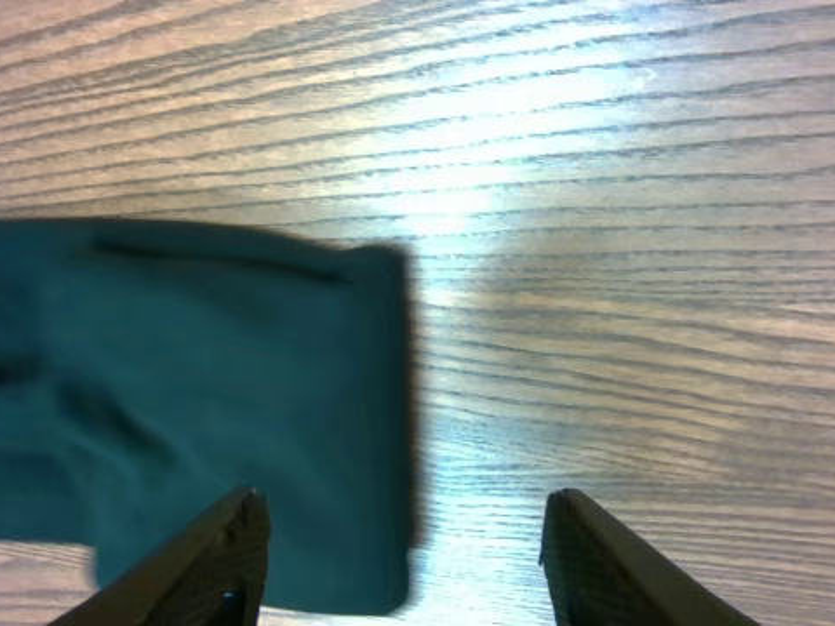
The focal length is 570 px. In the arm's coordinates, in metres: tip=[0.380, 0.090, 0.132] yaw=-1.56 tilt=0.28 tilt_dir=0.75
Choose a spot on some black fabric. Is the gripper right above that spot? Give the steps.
Black fabric: at (113, 367)
Going straight down, the gripper lands at: (471, 321)
Gap right in the picture ~ -0.168 m
Gap up in the picture ~ -0.031 m
Picture right, in the arm's axes = (cos(yaw), sin(yaw)) = (cos(-1.56), sin(-1.56)) = (0.011, -1.000)
Picture up, in the arm's axes = (-sin(yaw), cos(yaw)) = (1.000, 0.011)
Move = gap right * picture right + gap up * picture up = -0.168 * (0.011, -1.000) + (-0.031) * (1.000, 0.011) = (-0.033, 0.168) m
Target = tip + move = (0.380, 0.090) + (-0.033, 0.168) = (0.347, 0.258) m
Length of the move = sqrt((-0.033)**2 + 0.168**2) = 0.171 m
Lined up (within 0.02 m)? 0.171 >= 0.02, so no
